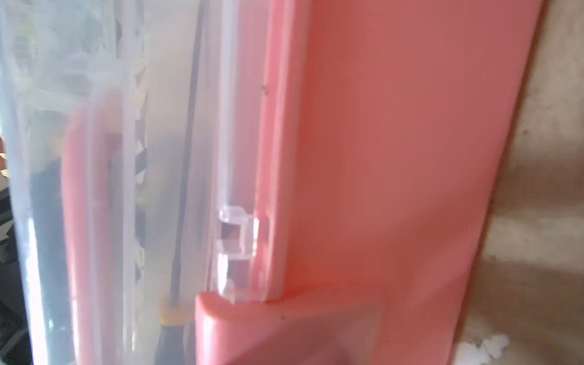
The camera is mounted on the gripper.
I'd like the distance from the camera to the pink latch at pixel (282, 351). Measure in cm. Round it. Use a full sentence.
Measured from the camera, the pink latch at pixel (282, 351) is 8 cm away.

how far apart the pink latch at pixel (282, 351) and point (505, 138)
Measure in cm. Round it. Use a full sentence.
The estimated distance from point (505, 138) to the pink latch at pixel (282, 351) is 8 cm.

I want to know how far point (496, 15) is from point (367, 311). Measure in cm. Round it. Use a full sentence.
The real-world distance between point (496, 15) and point (367, 311) is approximately 8 cm.

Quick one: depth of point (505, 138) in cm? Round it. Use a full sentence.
Seen from the camera, point (505, 138) lies at a depth of 10 cm.

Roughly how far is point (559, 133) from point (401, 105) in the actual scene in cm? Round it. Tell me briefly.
Straight-line distance, point (559, 133) to point (401, 105): 4 cm.

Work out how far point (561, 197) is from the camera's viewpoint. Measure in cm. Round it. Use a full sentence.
The depth of point (561, 197) is 9 cm.

